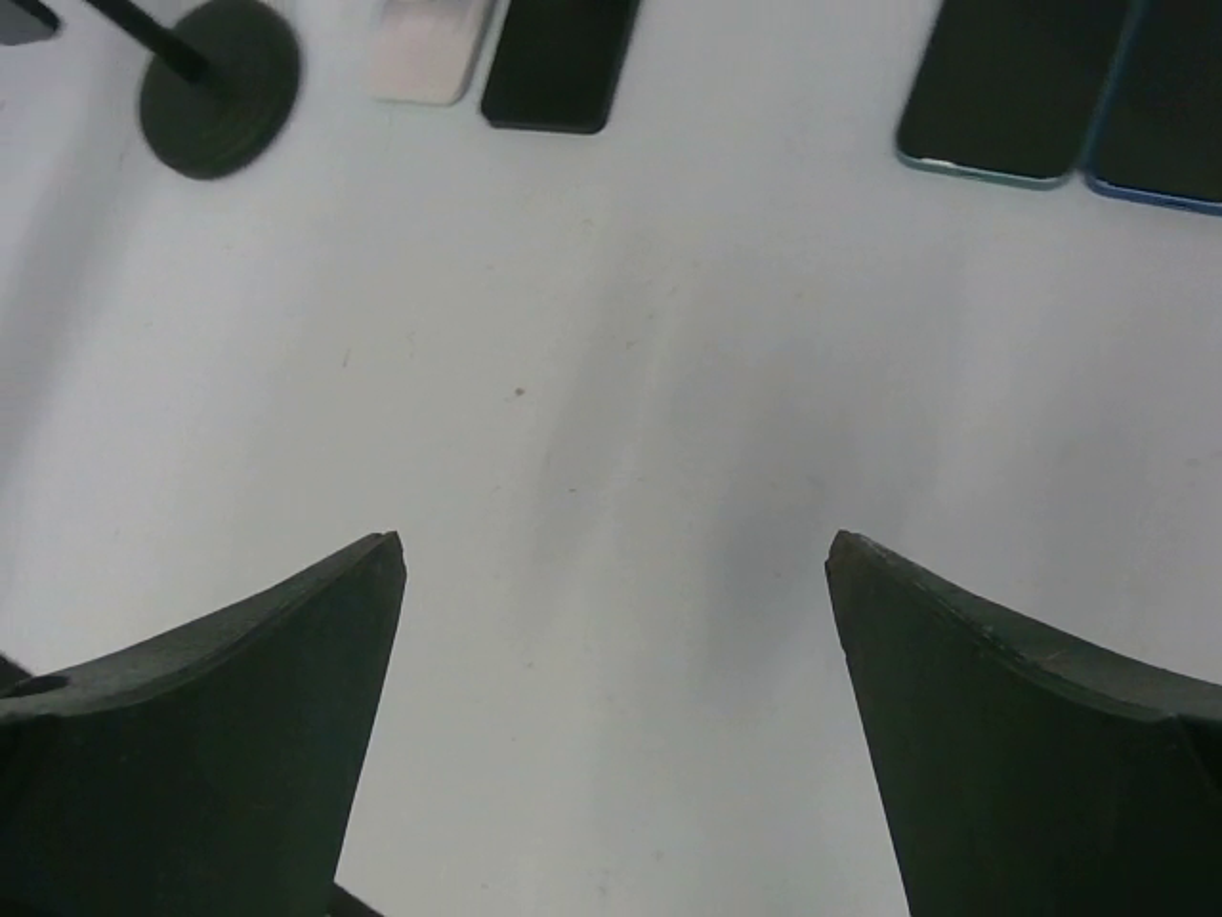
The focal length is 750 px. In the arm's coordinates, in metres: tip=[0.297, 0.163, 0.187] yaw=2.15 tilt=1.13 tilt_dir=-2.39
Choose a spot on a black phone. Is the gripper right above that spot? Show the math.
Black phone: at (1156, 153)
Going straight down, the gripper lands at: (757, 587)
Offset right in the image: about 0.155 m
Offset up in the image: about 0.152 m
Image right, in the arm's axes = (cos(yaw), sin(yaw)) = (cos(2.15), sin(2.15)) = (-0.547, 0.837)
Image up, in the arm's axes = (-sin(yaw), cos(yaw)) = (-0.837, -0.547)
Move = offset right * image right + offset up * image up = 0.155 * (-0.547, 0.837) + 0.152 * (-0.837, -0.547) = (-0.212, 0.047) m
Target = tip + move = (0.297, 0.163) + (-0.212, 0.047) = (0.085, 0.210) m
Distance to move = sqrt((-0.212)^2 + 0.047^2) = 0.217 m
Lined up (within 0.02 m)? 0.217 >= 0.02, so no
